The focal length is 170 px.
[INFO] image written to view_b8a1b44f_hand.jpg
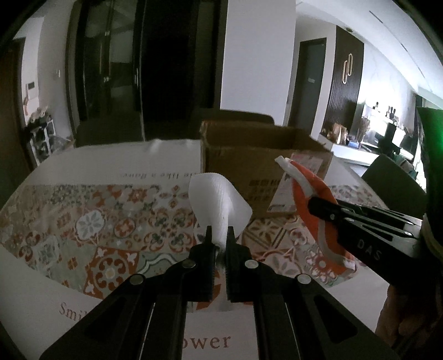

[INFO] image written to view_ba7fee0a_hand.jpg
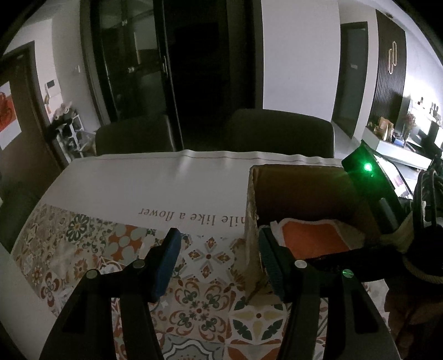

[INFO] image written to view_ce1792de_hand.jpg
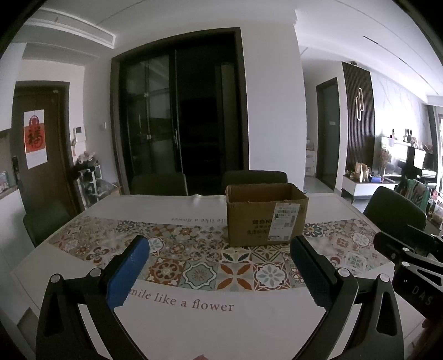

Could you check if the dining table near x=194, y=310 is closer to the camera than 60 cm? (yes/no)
yes
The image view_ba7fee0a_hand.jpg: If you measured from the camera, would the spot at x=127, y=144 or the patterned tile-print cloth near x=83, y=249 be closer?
patterned tile-print cloth near x=83, y=249
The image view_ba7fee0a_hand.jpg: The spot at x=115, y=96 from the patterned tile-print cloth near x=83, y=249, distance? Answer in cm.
161.6
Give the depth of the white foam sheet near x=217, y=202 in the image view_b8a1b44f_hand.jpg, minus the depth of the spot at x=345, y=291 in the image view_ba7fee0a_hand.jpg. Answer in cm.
8.7
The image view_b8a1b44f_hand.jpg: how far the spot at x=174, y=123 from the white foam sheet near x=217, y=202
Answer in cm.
158.8
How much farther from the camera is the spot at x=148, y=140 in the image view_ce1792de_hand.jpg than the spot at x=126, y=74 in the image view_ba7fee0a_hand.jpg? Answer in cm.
69.5
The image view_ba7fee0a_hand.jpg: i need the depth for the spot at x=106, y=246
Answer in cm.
29.8
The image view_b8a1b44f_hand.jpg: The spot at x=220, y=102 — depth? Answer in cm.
130.9
